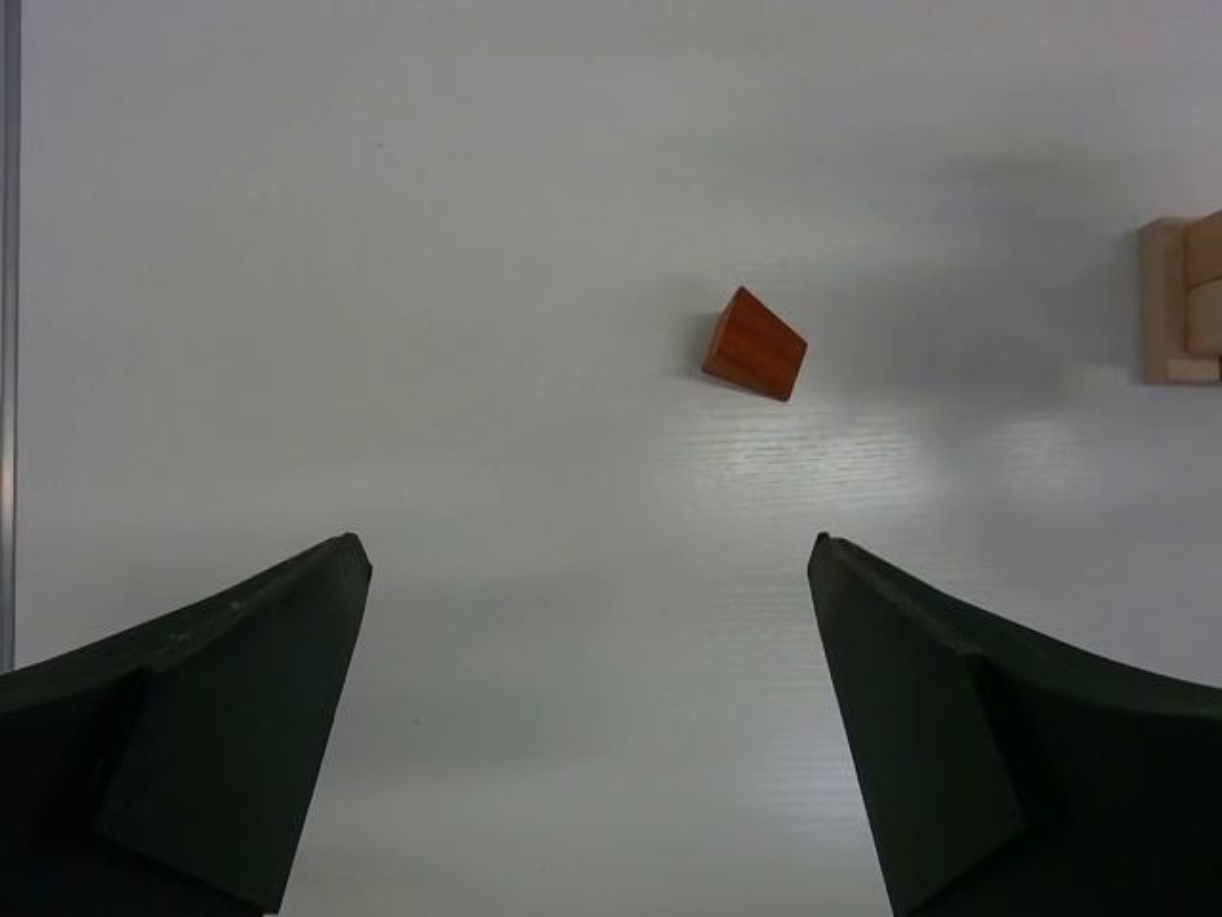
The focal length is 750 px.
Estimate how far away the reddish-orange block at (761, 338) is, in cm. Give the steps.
Physical size ≈ 3.4 cm
Opposite edges: (743, 387), (772, 312)
Size in pixels = sqrt((772 - 743)^2 + (387 - 312)^2) = 80 px
Depth = focal length * physical size / size in pixels = 750 * 3.4 / 80 = 31.9 cm
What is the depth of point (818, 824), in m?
0.325
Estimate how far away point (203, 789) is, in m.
0.090
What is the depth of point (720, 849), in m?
0.323
